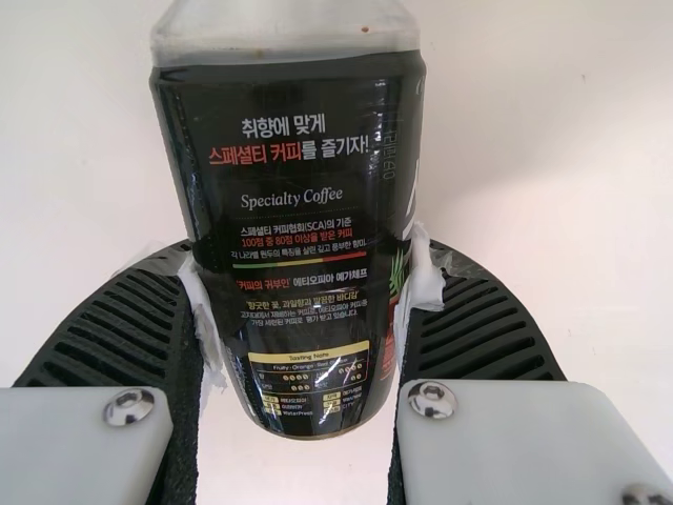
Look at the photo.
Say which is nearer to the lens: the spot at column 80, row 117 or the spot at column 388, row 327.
spot at column 388, row 327
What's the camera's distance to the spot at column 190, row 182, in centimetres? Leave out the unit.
8.4
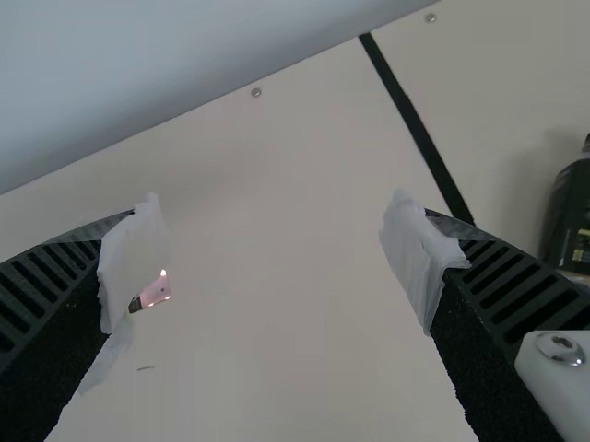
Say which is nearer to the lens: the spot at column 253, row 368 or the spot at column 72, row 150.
spot at column 253, row 368
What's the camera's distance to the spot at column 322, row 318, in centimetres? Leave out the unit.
41.1
